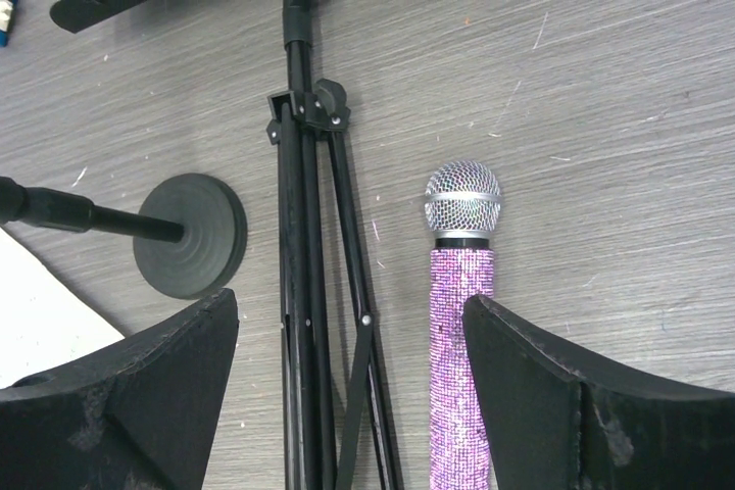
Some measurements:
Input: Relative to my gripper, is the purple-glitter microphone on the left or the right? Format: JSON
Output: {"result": "right"}
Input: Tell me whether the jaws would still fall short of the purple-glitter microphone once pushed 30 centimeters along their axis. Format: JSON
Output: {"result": false}
